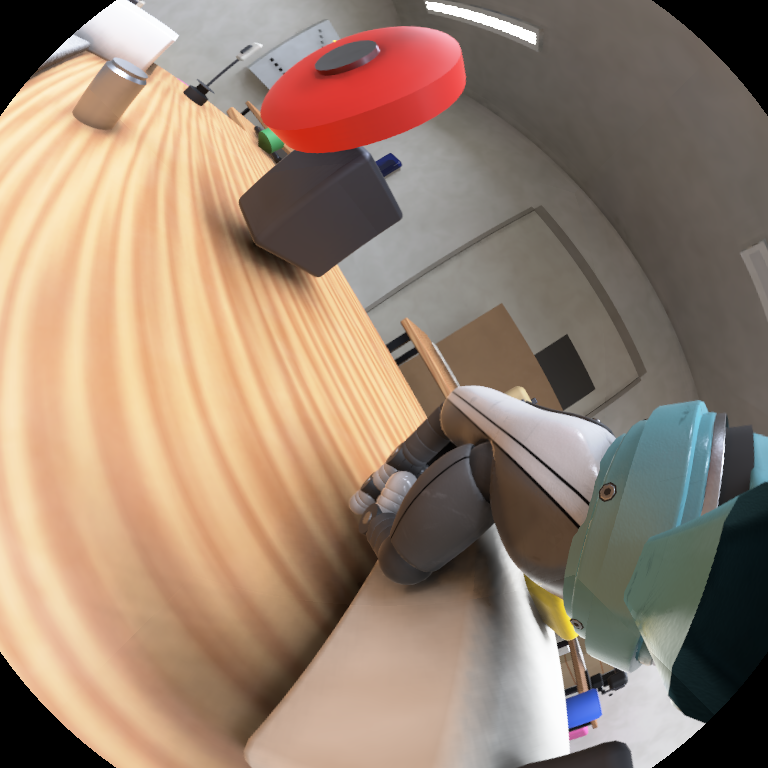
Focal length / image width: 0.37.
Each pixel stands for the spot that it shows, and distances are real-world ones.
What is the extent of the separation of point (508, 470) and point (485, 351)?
2783mm

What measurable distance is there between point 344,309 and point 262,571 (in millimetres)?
392

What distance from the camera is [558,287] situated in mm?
2968

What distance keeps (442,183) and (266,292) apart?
4.384m

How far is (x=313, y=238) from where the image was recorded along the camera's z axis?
245mm

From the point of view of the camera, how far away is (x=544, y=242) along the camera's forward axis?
9.769ft

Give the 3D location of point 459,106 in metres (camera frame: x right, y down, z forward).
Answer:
(1.350, -4.963, 3.166)

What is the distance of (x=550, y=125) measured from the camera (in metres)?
2.235

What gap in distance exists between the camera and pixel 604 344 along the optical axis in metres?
2.805

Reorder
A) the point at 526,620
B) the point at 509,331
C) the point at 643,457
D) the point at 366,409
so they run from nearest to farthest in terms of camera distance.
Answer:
the point at 643,457, the point at 526,620, the point at 366,409, the point at 509,331

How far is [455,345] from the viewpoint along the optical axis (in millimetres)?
2740

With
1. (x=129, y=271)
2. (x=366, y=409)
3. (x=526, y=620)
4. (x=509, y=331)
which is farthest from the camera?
(x=509, y=331)

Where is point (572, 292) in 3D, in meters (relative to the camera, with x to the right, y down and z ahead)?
(2.403, -1.166, 2.911)

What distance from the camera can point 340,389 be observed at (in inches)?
10.64

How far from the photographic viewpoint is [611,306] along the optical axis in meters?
2.746

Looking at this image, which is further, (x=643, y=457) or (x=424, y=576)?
(x=424, y=576)

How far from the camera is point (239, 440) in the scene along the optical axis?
0.429 ft

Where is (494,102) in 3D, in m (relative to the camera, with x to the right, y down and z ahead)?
(1.831, -4.664, 2.732)

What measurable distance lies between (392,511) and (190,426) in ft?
0.335

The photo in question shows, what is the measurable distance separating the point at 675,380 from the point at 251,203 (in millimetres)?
4804

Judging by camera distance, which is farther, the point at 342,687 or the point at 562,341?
the point at 562,341

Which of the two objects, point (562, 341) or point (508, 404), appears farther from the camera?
point (562, 341)

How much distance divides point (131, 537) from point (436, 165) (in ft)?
15.953
